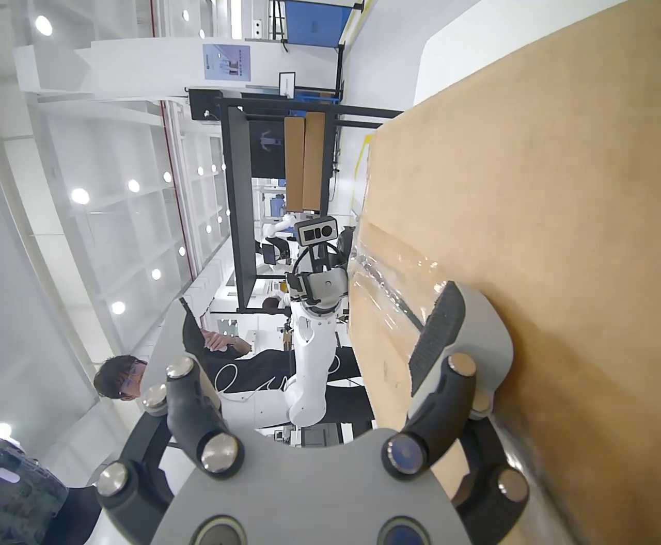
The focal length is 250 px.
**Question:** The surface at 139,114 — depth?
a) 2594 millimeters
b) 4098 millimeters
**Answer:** b)

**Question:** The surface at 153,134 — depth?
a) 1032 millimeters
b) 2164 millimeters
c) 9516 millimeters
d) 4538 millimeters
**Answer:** d)

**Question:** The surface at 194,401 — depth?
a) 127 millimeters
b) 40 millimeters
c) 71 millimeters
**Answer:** c)

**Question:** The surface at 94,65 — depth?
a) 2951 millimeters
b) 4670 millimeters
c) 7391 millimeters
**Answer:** a)

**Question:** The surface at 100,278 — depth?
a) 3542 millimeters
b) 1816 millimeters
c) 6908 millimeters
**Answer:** a)

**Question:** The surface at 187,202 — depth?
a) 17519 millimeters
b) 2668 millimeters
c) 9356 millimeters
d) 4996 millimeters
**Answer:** d)

